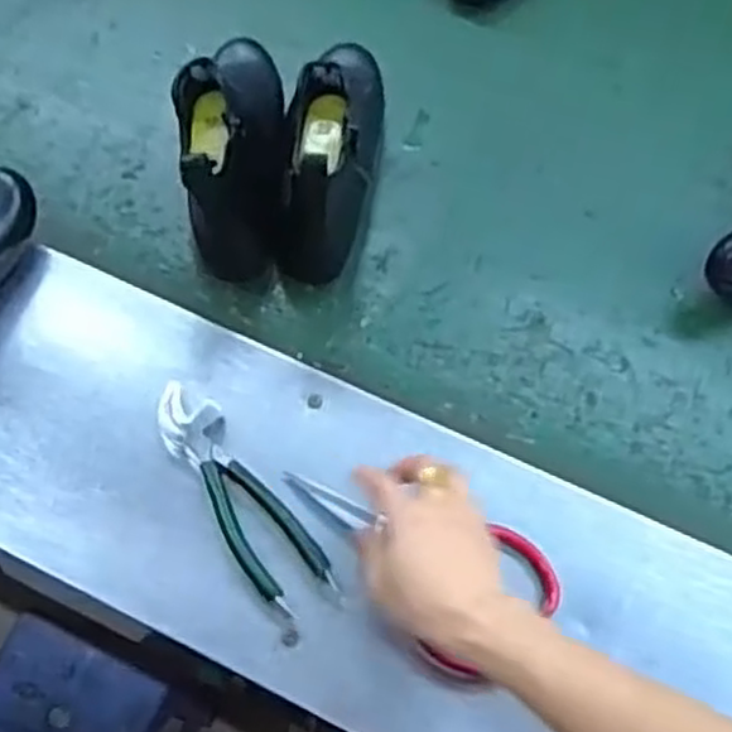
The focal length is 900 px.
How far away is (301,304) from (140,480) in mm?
212

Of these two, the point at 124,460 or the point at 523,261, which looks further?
the point at 523,261

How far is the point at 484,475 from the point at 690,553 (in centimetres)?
15.2

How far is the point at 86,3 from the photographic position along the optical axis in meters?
0.933

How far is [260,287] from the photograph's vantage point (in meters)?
0.779

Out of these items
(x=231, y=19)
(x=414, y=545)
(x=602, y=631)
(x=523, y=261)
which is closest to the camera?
(x=414, y=545)

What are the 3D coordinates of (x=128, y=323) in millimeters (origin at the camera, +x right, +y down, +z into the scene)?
(-192, -33, 728)

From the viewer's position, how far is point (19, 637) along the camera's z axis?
3.576ft

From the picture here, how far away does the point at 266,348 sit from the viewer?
0.726 m

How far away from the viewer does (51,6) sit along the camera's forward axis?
36.68 inches

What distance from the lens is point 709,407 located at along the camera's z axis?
73.3 cm

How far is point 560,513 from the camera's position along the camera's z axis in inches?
25.08

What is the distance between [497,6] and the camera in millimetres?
953

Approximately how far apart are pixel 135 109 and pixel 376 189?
0.796ft

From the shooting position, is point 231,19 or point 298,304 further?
point 231,19

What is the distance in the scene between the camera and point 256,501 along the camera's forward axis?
0.638 metres

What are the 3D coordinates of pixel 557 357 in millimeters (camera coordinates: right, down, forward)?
(156, -5, 749)

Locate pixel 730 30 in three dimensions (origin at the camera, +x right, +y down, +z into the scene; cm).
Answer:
(35.2, -32.1, 93.2)

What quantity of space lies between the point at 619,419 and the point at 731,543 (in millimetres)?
126

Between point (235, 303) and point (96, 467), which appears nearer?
point (96, 467)

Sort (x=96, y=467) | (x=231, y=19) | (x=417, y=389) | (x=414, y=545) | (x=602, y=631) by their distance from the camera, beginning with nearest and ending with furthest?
(x=414, y=545) < (x=602, y=631) < (x=96, y=467) < (x=417, y=389) < (x=231, y=19)

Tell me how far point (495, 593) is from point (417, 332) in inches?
12.07

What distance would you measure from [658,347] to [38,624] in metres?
0.817
